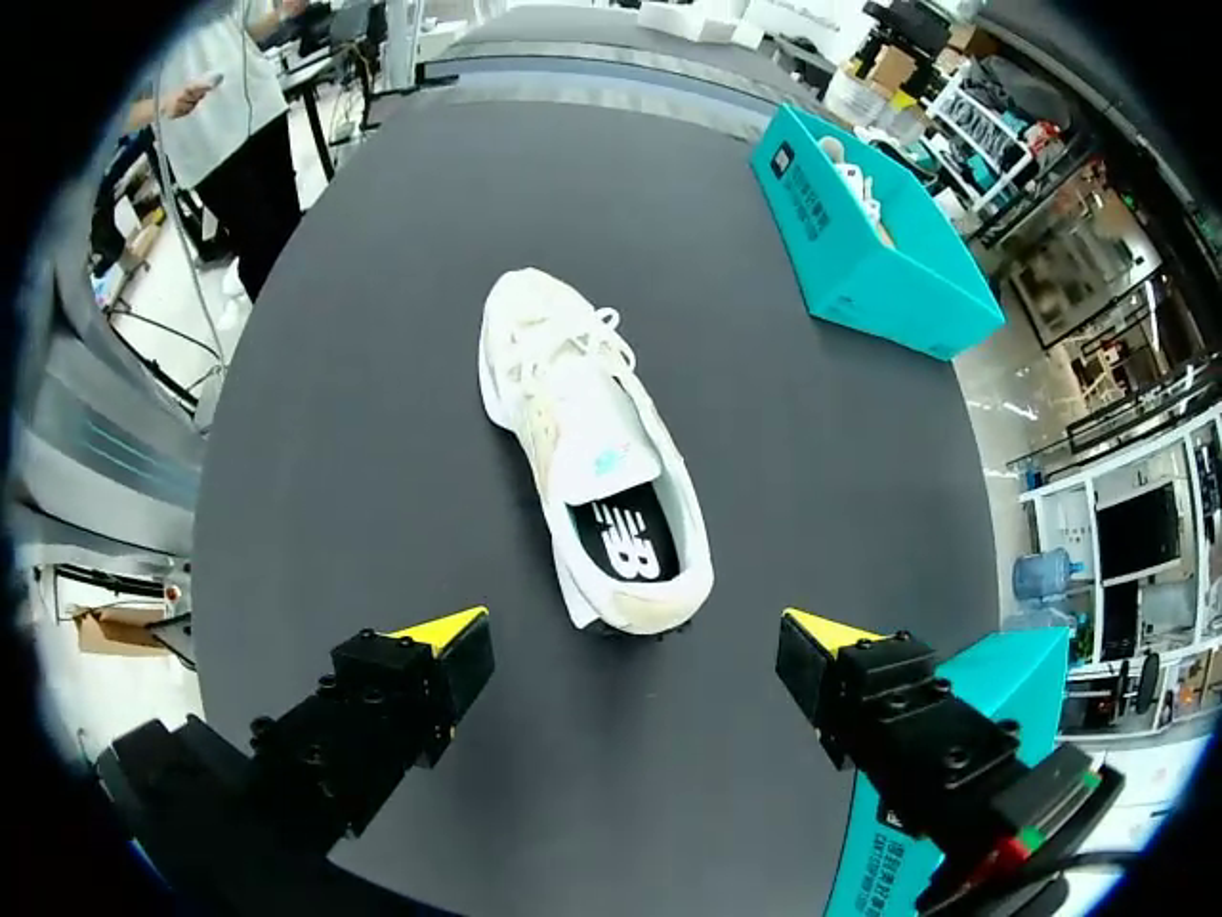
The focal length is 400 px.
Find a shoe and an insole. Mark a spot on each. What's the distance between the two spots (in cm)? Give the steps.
Shoe: at (562, 386), depth ≈ 22.8 cm
Insole: at (625, 535), depth ≈ 22.4 cm
Offset across the image ≈ 9.3 cm
Depth offset = 22.8 - 22.4 = 0.4 cm
Distance = √(offset across the image² + depth offset²) = √(9.3² + 0.4²) = 9.3 cm
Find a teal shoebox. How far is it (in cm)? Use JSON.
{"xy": [919, 295], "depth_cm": 35.1}
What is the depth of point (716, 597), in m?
0.304
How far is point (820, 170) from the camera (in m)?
0.357
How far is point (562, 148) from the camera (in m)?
0.429
